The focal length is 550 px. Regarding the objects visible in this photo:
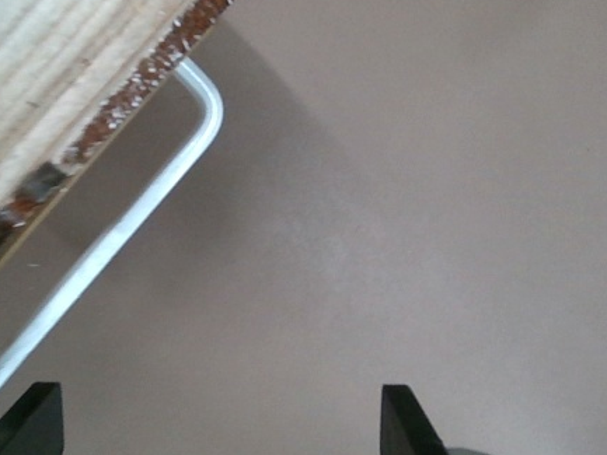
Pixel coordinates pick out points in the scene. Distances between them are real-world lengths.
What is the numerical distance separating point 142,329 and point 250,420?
10.4cm

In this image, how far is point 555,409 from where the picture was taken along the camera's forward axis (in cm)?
48.7

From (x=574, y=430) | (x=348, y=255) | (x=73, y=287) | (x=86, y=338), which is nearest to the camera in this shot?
(x=73, y=287)

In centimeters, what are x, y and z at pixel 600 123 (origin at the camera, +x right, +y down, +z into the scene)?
(24.0, -8.5, 45.9)

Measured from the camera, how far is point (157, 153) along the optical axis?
1.108 ft

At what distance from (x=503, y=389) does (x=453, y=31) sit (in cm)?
28.8

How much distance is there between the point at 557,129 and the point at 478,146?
74 millimetres

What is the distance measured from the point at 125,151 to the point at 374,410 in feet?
0.871

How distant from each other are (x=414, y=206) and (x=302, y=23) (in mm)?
154

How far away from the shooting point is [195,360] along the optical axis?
0.367m

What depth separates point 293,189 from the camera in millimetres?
374

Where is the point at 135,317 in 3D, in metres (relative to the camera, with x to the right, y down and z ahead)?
(-0.110, 0.058, 0.348)

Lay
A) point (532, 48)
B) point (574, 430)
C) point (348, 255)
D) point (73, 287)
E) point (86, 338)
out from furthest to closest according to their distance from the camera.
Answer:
point (574, 430), point (532, 48), point (348, 255), point (86, 338), point (73, 287)

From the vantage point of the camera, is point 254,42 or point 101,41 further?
point 254,42

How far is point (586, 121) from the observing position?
0.454 metres

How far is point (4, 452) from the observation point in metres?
0.113

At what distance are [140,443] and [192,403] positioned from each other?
0.140ft

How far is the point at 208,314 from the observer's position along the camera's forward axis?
0.365 metres

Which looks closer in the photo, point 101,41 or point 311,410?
point 101,41

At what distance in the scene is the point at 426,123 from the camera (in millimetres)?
403

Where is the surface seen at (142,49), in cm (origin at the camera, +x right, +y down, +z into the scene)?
(-5.1, -5.6, 16.5)

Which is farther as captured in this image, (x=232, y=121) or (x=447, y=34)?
(x=447, y=34)

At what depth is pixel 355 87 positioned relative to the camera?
0.379 meters
